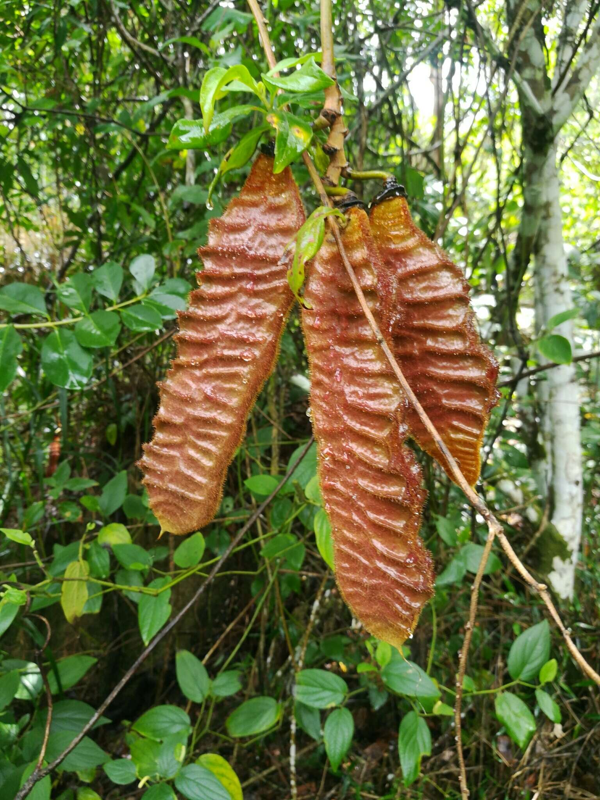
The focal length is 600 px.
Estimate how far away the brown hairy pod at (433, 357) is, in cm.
22.2
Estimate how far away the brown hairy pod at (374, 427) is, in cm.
19.3
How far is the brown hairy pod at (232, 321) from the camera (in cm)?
21.5
